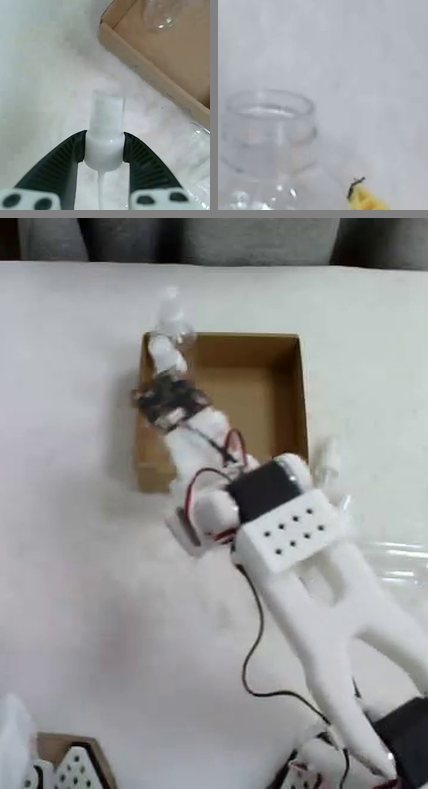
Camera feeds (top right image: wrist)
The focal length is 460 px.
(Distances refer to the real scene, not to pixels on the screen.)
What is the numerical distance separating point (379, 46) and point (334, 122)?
0.025 meters

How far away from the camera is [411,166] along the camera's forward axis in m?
0.144

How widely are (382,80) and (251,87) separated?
0.127 ft

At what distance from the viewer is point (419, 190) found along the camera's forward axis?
0.470 feet

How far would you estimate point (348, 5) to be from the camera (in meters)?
0.141

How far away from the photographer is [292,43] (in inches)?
5.52

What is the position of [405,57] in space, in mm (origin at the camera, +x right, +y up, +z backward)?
(24, 14, -142)

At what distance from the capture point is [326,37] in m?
0.141

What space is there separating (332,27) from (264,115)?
3.5cm

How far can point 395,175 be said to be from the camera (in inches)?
5.64

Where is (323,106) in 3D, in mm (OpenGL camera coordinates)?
(0, 0, -142)

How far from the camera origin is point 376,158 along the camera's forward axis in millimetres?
143

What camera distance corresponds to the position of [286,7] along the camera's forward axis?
0.140 meters

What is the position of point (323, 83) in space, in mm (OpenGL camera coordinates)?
(0, 6, -142)

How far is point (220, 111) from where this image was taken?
14.0cm
